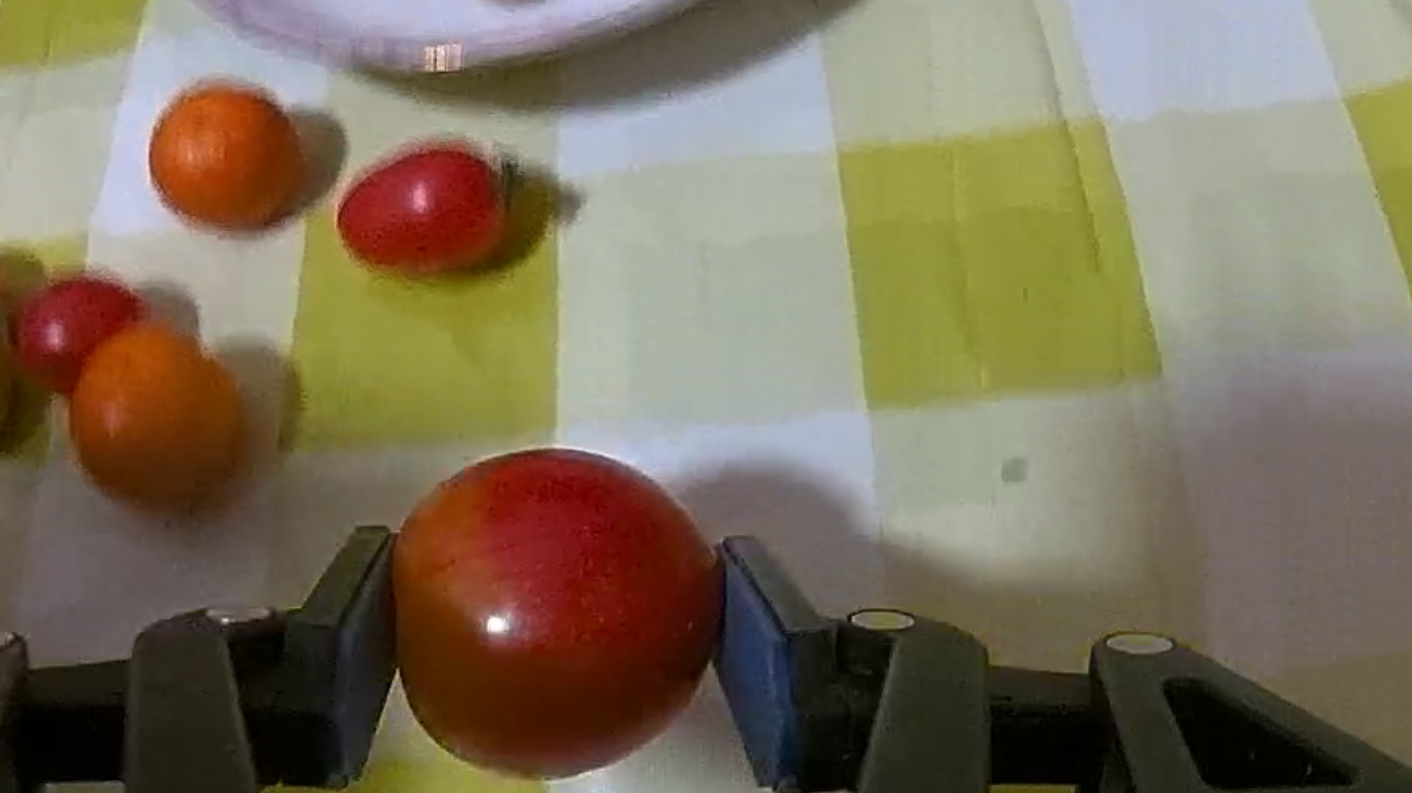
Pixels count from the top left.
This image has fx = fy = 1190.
<question>If the large red tomato at (553, 585) should be pushed toward the orange at (225, 153), do the fingers go on its left or right side in the camera image?</question>
<answer>Right.</answer>
<question>To line the orange at (225, 153) up vertically with the large red tomato at (553, 585) in the picture, must the orange at (225, 153) slide to the left?</question>
<answer>No.</answer>
<question>In a nearest-first ordering of the large red tomato at (553, 585) and the orange at (225, 153) by distance from the camera, would placing the orange at (225, 153) second be correct or wrong?</question>
<answer>Correct.</answer>
<question>A rangefinder aimed at the large red tomato at (553, 585) accidentally measured the small red tomato at (429, 210) instead. Is the resulting reading for the large red tomato at (553, 585) too low or too high?</question>
<answer>Too high.</answer>
